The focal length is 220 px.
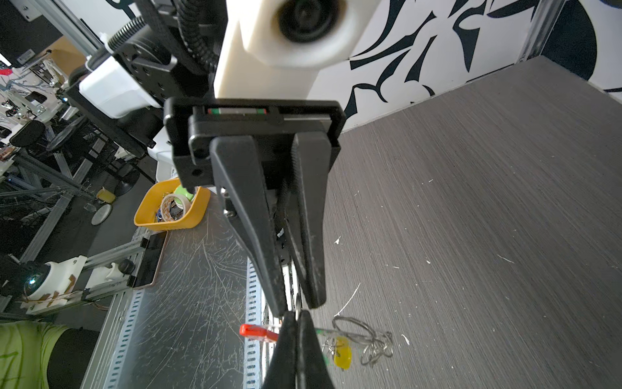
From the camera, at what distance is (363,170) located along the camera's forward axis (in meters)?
0.57

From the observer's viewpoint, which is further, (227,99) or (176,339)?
(176,339)

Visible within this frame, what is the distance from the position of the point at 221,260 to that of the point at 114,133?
0.35 metres

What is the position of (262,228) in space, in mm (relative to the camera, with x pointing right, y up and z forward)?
(-15, -13, 97)

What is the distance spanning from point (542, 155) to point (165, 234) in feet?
3.18

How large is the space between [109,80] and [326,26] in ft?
1.07

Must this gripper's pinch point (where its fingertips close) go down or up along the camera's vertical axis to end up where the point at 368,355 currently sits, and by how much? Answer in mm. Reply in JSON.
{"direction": "down", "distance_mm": 203}

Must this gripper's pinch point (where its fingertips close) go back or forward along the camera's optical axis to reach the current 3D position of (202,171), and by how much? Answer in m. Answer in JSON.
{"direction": "forward", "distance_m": 0.032}

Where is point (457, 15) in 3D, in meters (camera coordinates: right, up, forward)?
(0.395, 0.415, 0.532)

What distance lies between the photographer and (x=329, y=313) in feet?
1.40

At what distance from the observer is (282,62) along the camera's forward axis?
7.1 centimetres

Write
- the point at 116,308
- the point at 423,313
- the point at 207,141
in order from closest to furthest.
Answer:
1. the point at 207,141
2. the point at 423,313
3. the point at 116,308

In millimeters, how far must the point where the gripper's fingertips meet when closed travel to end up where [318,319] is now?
379

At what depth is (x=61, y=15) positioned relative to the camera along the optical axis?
44.7 centimetres

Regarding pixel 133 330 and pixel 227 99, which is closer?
pixel 227 99

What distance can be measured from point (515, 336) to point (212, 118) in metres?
0.48

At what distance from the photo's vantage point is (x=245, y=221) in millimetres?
98

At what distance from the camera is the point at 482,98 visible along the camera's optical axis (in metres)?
0.56

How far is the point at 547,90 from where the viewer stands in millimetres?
506

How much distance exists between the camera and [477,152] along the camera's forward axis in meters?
0.49

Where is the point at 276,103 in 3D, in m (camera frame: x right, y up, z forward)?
(-0.011, 0.047, 0.118)

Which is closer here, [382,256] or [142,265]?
[382,256]

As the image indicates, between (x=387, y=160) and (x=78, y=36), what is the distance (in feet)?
2.47

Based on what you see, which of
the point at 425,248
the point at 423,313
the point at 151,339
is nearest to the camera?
the point at 423,313

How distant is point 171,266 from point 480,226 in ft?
2.47

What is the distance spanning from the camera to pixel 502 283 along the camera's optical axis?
35.7 cm

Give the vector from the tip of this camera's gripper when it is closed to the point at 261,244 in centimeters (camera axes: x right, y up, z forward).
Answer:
(-1.4, 3.1, 0.2)
